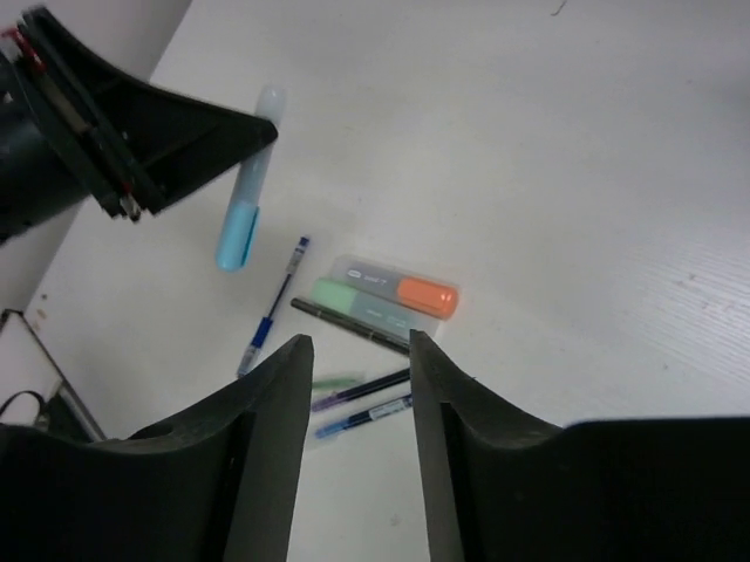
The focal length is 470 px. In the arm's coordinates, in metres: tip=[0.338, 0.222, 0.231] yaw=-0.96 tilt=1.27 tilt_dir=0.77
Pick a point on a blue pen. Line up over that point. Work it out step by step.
Blue pen: pixel (266, 322)
Where the gripper would land: (508, 402)
Gap right in the picture: about -0.216 m
Gap up in the picture: about 0.084 m
Picture right, in the arm's axes = (cos(yaw), sin(yaw)) = (cos(-0.96), sin(-0.96)) = (0.574, -0.819)
Picture up, in the arm's axes = (-sin(yaw), cos(yaw)) = (0.819, 0.574)
Move = gap right * picture right + gap up * picture up = -0.216 * (0.574, -0.819) + 0.084 * (0.819, 0.574) = (-0.055, 0.225) m
Target = tip + move = (0.338, 0.222) + (-0.055, 0.225) = (0.283, 0.447) m
Distance to move = sqrt((-0.055)^2 + 0.225^2) = 0.232 m
Already lined up (within 0.02 m)? 0.232 >= 0.02, so no
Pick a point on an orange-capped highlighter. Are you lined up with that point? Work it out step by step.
Orange-capped highlighter: pixel (430, 297)
Where the gripper would land: (508, 402)
Gap right in the picture: about -0.046 m
Gap up in the picture: about 0.077 m
Picture right, in the arm's axes = (cos(yaw), sin(yaw)) = (cos(-0.96), sin(-0.96)) = (0.574, -0.819)
Picture up, in the arm's axes = (-sin(yaw), cos(yaw)) = (0.819, 0.574)
Move = gap right * picture right + gap up * picture up = -0.046 * (0.574, -0.819) + 0.077 * (0.819, 0.574) = (0.037, 0.082) m
Target = tip + move = (0.338, 0.222) + (0.037, 0.082) = (0.375, 0.304) m
Distance to move = sqrt(0.037^2 + 0.082^2) = 0.090 m
Lined up (within 0.02 m)? 0.090 >= 0.02, so no
